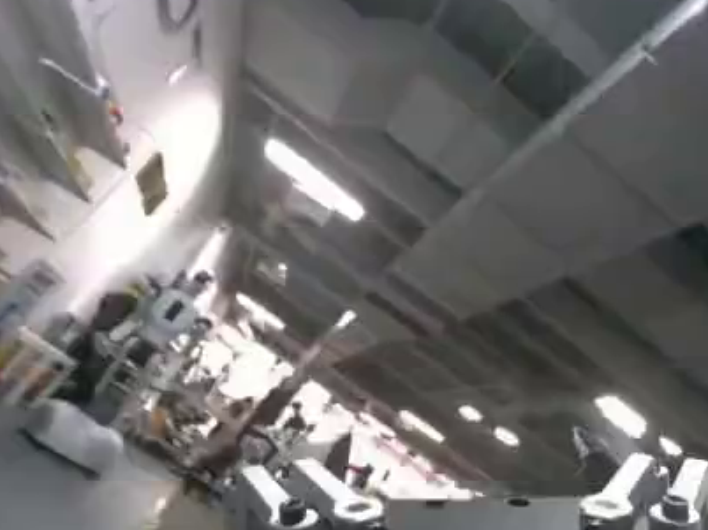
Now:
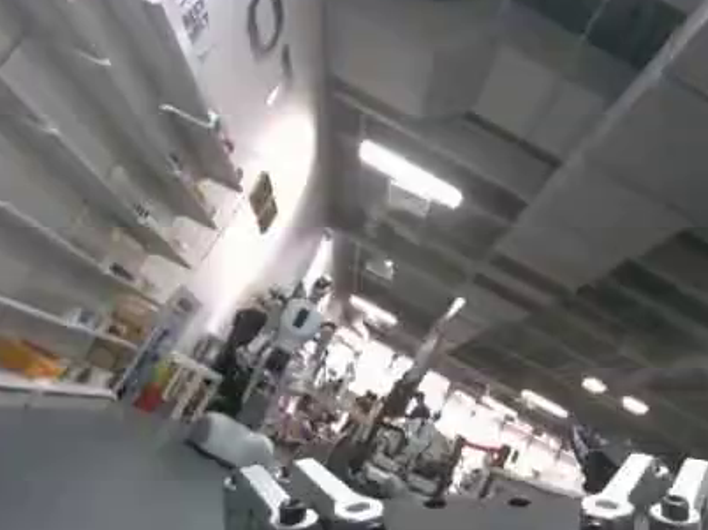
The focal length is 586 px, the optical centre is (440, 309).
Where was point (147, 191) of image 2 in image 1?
[9, 148]
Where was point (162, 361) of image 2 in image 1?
[5, 338]
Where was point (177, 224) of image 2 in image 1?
[42, 190]
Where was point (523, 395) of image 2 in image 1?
[402, 415]
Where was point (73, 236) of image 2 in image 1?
out of view
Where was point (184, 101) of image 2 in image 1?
[69, 59]
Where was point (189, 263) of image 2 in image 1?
[52, 234]
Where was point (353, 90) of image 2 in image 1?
[266, 85]
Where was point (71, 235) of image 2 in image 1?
out of view
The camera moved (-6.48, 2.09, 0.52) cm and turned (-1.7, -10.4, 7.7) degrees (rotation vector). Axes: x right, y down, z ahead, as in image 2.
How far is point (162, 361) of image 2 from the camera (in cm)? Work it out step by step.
In image 1: (5, 338)
Lens distortion: small
With the camera's turn undone = (5, 338) rotated by (1.7, 10.4, -7.7) degrees = (158, 364)
Parallax in x = 158 - 162 = -4 px, too small to triangulate
Depth by eye ≈ 476.5 cm
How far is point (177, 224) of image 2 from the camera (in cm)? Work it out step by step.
In image 1: (42, 190)
Lens distortion: small
With the camera's turn undone = (42, 190) rotated by (1.7, 10.4, -7.7) degrees = (168, 227)
Parallax in x = 168 - 177 = -9 px, too small to triangulate
Depth by eye ≈ 400.7 cm
